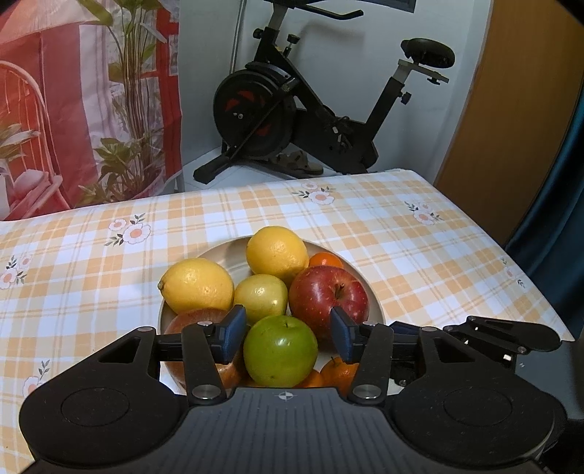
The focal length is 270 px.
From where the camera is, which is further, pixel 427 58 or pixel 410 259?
pixel 427 58

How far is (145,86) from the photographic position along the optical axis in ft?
1.995

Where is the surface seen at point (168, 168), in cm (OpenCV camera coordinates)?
(-41.5, -27.8, 87.9)

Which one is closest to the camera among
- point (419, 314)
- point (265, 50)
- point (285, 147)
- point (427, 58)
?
point (419, 314)

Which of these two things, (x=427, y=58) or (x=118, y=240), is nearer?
(x=118, y=240)

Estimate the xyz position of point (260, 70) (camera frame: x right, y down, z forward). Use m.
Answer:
(-0.110, -0.775, 1.011)

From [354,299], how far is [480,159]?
689 mm

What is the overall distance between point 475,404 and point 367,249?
0.957 ft

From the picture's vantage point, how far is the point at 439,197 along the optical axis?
1.502 feet

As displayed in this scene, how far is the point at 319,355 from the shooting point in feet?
0.728

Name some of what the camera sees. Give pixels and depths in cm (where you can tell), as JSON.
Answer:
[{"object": "green apple", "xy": [280, 352], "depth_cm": 14.6}, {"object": "printed red curtain", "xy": [88, 102], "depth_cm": 45.4}, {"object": "exercise bike", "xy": [292, 120], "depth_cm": 112.4}, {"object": "paler red apple", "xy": [190, 321]}, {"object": "cream bowl", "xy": [373, 300]}]

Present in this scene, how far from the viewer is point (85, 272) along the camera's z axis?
25.1cm

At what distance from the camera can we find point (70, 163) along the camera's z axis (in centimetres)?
48.0

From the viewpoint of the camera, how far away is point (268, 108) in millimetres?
1098

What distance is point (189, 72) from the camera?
1054mm

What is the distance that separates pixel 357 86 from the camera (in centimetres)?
112.0

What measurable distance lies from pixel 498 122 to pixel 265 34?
0.962m

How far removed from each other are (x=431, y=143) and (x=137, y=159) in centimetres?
123.9
